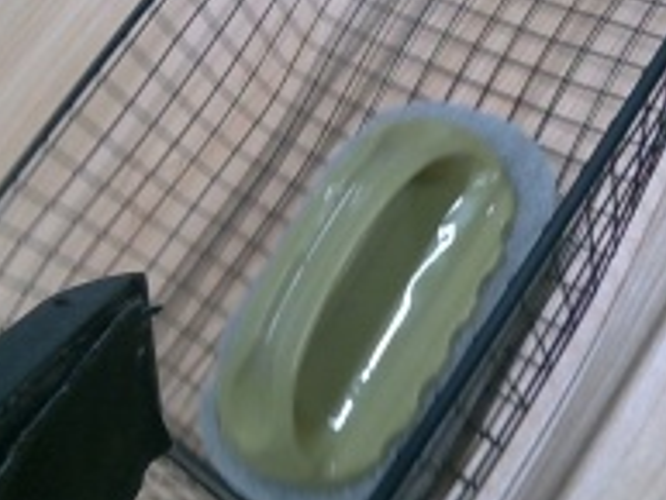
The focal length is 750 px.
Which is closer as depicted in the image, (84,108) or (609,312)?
(609,312)

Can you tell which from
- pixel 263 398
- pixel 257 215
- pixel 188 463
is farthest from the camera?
pixel 257 215

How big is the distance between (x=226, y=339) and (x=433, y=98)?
4.64 inches

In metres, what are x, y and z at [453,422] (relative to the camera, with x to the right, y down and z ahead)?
(0.035, 0.050, 0.215)

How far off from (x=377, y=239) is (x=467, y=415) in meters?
0.060

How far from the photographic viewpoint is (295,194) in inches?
10.89

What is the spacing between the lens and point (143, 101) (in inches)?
12.88

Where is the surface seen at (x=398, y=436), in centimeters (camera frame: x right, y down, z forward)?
(1.8, 5.0, 20.1)

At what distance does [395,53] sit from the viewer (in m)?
0.284

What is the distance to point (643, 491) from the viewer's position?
0.196 meters

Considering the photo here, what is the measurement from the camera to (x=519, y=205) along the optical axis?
0.216 meters

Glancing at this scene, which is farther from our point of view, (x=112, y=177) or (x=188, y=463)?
(x=112, y=177)

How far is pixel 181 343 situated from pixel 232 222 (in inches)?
1.88

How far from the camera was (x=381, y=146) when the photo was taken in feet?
0.715

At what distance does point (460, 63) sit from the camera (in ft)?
0.889

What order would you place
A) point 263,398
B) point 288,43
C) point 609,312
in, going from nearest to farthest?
point 263,398, point 609,312, point 288,43

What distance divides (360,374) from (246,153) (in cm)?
12.2

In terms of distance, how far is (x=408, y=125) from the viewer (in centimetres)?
22.4

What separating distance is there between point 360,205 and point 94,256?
0.141m

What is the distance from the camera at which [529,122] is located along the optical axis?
0.251 metres

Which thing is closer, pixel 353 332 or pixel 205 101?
pixel 353 332

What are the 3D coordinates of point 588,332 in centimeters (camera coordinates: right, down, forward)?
(7.7, 2.5, 21.8)

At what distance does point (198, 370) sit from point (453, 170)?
0.376 ft
